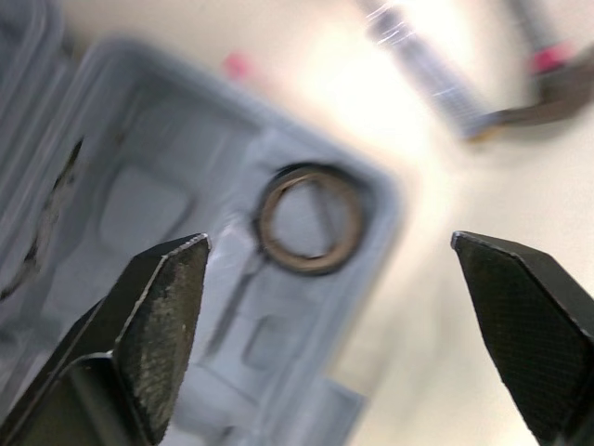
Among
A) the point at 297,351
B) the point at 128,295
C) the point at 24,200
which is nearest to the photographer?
the point at 128,295

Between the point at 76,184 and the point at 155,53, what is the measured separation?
0.175ft

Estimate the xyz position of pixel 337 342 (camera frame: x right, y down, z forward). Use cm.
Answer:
(1.7, 4.8, 14.4)

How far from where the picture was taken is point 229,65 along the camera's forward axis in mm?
139

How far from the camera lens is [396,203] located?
152mm

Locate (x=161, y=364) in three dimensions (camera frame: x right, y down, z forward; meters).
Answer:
(-0.025, 0.027, 0.067)

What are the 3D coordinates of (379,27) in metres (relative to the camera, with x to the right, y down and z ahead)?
(0.035, -0.079, 0.147)

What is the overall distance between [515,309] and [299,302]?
0.082 metres

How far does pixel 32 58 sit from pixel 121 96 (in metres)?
0.026

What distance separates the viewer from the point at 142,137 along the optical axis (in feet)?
0.423

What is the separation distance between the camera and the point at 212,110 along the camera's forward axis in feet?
0.434

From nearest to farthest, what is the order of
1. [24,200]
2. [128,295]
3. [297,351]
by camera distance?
[128,295], [24,200], [297,351]

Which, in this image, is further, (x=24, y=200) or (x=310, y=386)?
(x=310, y=386)

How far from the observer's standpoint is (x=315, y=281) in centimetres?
14.1

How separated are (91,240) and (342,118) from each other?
0.351 ft

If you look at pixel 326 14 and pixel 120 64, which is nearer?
pixel 120 64

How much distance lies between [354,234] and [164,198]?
7.2 cm

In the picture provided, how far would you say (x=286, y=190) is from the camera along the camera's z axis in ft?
0.448

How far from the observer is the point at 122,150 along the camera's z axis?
13.0 centimetres

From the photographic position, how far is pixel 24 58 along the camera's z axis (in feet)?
0.369

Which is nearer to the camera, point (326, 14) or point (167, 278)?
point (167, 278)

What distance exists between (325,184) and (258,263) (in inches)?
1.55

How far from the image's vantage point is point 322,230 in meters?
0.139
